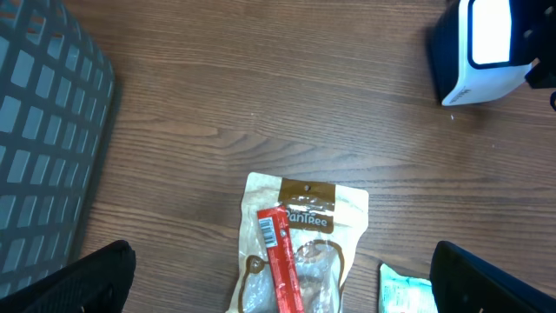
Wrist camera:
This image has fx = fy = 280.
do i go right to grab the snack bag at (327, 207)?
yes
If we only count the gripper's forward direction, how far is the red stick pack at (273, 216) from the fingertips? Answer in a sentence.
The forward offset of the red stick pack at (273, 216) from the gripper's fingertips along the gripper's axis is 19.2 cm.
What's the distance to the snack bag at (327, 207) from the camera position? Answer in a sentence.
The z-distance from the camera to the snack bag at (327, 207) is 34.1 cm.
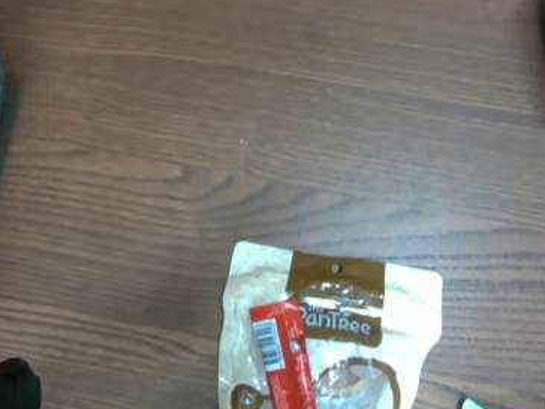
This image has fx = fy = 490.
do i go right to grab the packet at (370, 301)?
yes
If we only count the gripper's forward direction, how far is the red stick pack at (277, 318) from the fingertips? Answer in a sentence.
The forward offset of the red stick pack at (277, 318) from the gripper's fingertips along the gripper's axis is 19.2 cm.
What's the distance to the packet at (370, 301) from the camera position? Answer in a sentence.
The z-distance from the camera to the packet at (370, 301) is 34.2 cm.
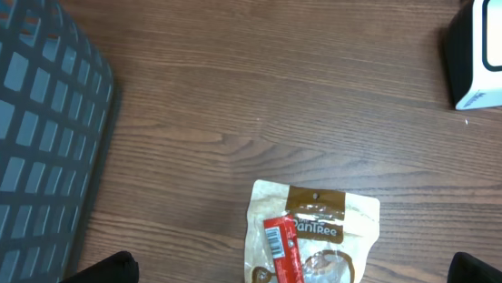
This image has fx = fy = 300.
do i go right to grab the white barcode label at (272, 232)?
no
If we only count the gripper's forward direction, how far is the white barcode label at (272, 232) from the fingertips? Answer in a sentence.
The forward offset of the white barcode label at (272, 232) from the gripper's fingertips along the gripper's axis is 19.0 cm.
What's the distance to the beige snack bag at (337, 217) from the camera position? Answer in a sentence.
The z-distance from the camera to the beige snack bag at (337, 217) is 34.6 cm.
